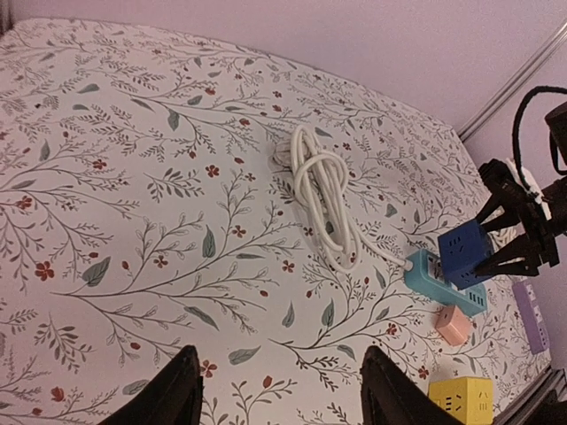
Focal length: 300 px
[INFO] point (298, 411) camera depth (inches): 9.0
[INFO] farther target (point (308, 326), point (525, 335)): point (525, 335)
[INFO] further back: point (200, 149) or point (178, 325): point (200, 149)
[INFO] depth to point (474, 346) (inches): 14.0
